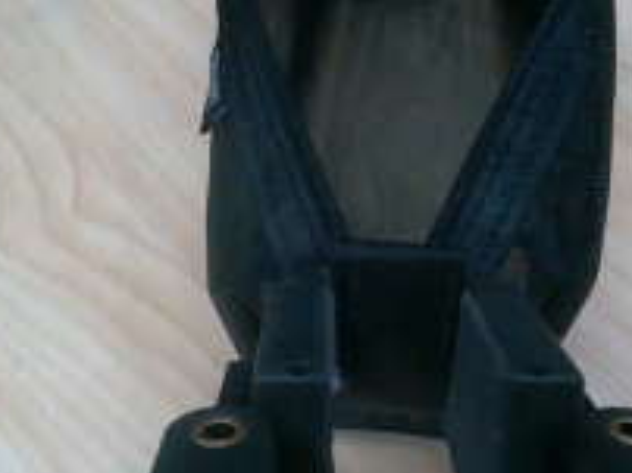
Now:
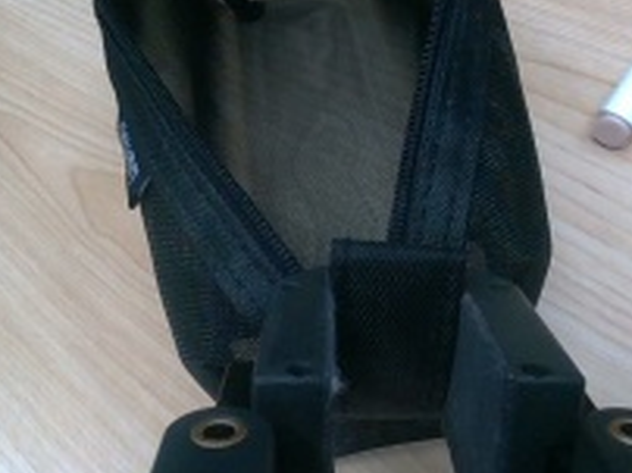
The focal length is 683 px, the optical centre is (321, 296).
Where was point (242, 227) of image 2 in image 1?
moved
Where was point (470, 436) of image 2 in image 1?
on the gripper
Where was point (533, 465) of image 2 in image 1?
on the gripper
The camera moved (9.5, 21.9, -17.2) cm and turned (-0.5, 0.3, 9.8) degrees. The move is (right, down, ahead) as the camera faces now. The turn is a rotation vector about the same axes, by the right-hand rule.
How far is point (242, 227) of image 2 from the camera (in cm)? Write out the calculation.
Same point in image 1: it moved, so can't triangulate
Estimated depth ≈ 11.3 cm
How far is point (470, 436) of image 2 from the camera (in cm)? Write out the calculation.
Same point in image 1: it moves with the camera, so can't triangulate
Estimated depth ≈ 8.8 cm
